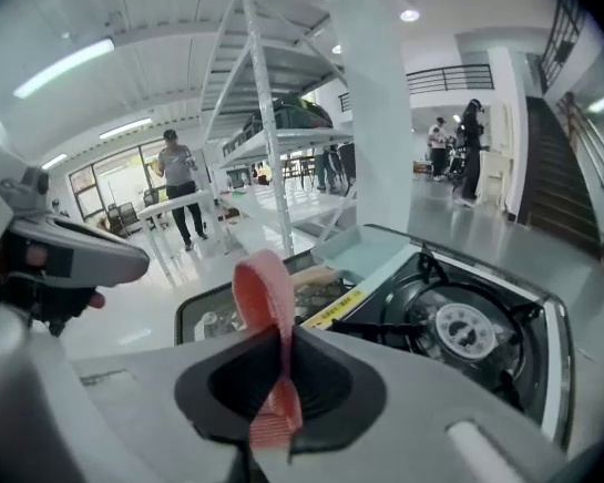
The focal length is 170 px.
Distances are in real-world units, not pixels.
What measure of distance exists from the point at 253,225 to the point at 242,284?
229.7 centimetres

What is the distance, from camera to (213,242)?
2297 mm

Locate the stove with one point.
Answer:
(462, 328)

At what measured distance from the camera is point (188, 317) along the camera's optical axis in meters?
0.258

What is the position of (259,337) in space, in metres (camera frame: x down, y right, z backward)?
(0.053, -0.022, -0.082)

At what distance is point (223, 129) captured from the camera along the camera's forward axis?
154.3 centimetres

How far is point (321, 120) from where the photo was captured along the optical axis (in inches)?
31.46

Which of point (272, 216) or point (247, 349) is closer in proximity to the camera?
point (247, 349)

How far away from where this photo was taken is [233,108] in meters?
1.094

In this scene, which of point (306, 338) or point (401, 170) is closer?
point (306, 338)

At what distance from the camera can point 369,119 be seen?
0.676 meters

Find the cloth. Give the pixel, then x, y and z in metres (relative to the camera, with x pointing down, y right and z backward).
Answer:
(268, 300), at (0.036, -0.020, -0.096)

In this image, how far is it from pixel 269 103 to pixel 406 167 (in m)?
0.722

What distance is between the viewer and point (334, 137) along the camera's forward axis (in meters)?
0.945

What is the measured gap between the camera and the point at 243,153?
2.937 ft

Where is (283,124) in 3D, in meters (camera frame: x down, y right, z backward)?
(-0.632, -0.091, -0.794)

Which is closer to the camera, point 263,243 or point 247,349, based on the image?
point 247,349

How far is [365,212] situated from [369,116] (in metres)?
0.486

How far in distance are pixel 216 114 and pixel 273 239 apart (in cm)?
132.5
